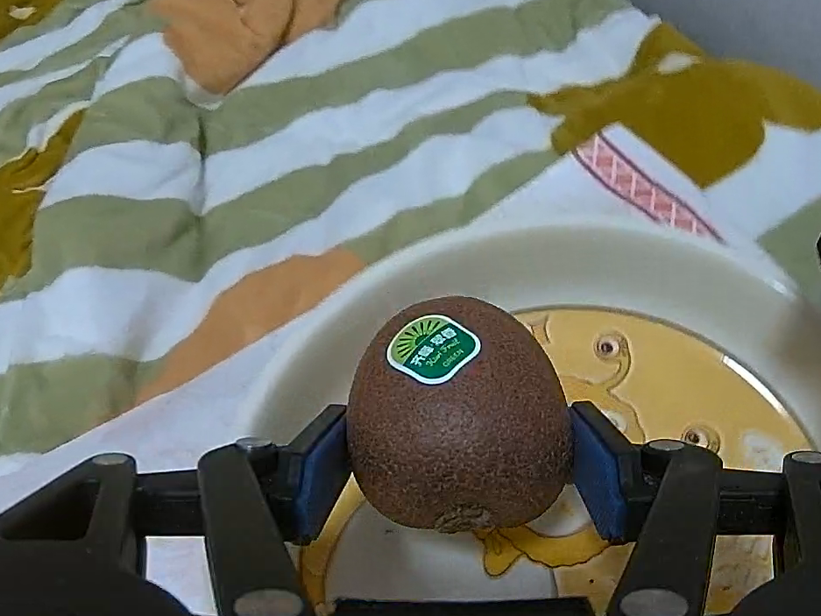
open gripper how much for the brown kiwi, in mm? 48 mm.
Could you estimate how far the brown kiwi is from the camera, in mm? 128 mm.
